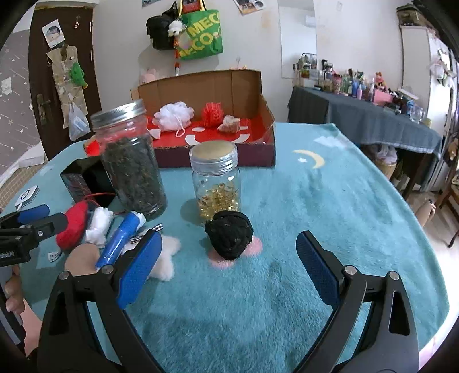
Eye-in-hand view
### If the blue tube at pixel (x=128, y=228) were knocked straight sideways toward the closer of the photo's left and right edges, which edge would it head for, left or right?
Left.

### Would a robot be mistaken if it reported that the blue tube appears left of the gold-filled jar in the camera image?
No.

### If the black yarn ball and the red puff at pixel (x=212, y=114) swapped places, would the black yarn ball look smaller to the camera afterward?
Yes.

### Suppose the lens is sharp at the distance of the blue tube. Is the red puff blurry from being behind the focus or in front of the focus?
Behind the focus.

